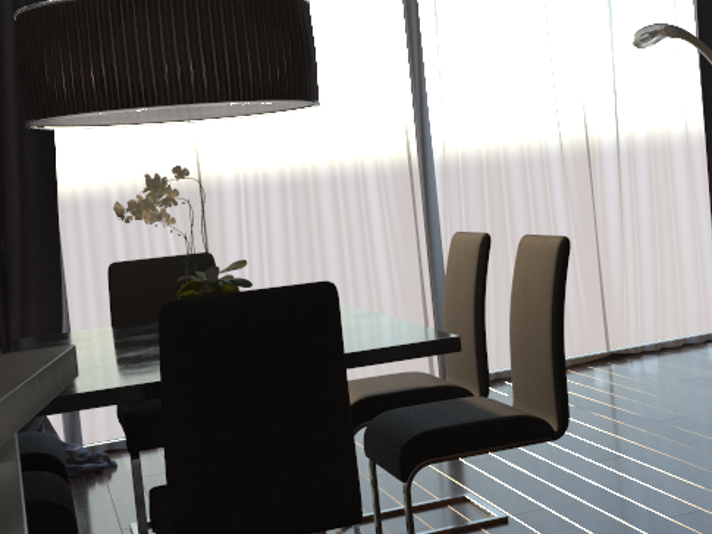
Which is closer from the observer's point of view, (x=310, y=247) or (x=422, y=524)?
(x=422, y=524)

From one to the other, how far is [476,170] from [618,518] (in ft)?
10.6

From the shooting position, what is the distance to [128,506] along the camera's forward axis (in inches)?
213

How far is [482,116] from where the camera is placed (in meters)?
7.19

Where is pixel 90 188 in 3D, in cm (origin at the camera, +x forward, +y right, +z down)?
(657, -123, -38)

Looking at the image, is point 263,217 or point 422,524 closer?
point 422,524

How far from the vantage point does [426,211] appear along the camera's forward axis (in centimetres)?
711

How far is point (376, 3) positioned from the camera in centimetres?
696

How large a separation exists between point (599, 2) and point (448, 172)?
1.38 meters

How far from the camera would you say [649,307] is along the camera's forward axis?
7.54m

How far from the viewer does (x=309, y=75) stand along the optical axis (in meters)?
3.80

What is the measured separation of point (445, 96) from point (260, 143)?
1.04 m

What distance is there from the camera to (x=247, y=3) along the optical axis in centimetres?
360

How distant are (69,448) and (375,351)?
327 centimetres

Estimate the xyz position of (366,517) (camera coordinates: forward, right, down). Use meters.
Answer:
(4.65, 0.04, 0.87)

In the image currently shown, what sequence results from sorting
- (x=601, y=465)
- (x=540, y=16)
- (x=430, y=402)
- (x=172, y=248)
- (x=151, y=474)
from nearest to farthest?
(x=430, y=402) → (x=601, y=465) → (x=151, y=474) → (x=172, y=248) → (x=540, y=16)

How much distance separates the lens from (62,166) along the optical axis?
651 cm

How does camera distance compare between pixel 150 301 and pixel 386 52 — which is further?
pixel 386 52

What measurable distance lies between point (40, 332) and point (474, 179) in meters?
2.31

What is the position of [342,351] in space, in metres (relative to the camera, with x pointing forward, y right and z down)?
(2.97, -0.03, 0.19)

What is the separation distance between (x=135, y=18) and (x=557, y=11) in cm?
423

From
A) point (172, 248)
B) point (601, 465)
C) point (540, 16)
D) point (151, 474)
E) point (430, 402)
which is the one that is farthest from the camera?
point (540, 16)

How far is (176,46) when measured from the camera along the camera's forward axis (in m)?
3.53
